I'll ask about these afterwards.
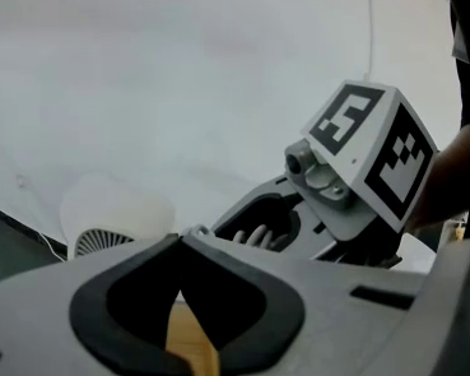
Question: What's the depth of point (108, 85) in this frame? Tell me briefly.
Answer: Roughly 649 mm.

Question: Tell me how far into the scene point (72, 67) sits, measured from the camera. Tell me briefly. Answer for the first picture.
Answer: 576 mm.

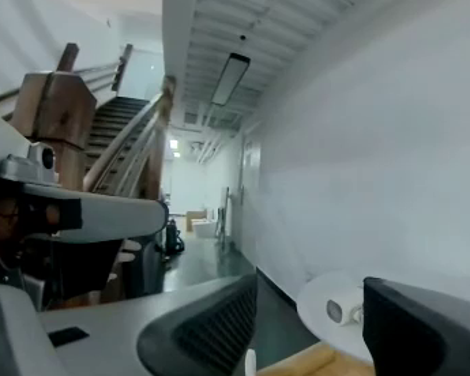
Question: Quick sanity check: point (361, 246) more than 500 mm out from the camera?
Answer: Yes

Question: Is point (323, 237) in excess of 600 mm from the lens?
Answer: Yes

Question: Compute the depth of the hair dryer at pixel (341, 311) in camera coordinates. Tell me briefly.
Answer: 401 mm.

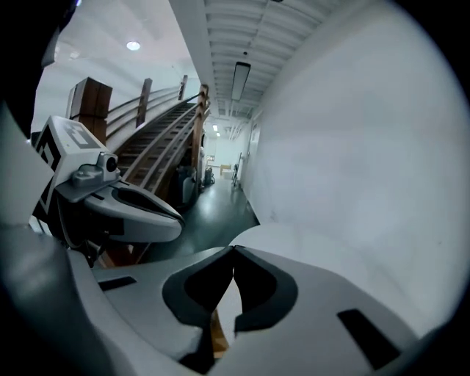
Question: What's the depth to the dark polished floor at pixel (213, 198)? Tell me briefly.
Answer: Approximately 2590 mm.

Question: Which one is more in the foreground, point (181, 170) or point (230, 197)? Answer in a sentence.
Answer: Point (181, 170) is in front.

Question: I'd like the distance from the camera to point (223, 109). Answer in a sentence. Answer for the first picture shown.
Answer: I'd estimate 770 mm.

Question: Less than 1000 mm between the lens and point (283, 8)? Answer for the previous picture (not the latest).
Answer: No

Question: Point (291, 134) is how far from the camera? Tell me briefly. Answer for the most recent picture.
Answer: 1055 mm.

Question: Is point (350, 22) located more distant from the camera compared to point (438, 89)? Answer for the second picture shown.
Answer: Yes

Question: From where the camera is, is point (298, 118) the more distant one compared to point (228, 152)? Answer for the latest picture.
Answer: No

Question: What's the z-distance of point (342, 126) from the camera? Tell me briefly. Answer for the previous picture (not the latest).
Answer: Maybe 1226 mm.

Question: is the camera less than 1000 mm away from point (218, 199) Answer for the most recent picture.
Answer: No

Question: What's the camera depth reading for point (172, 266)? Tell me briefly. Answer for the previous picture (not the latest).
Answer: About 2964 mm.

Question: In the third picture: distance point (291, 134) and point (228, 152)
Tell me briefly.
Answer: About 3496 mm apart.

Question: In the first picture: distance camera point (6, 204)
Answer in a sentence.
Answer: The depth is 752 mm.

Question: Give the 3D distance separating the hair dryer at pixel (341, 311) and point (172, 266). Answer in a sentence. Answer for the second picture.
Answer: It comes to 2922 mm.

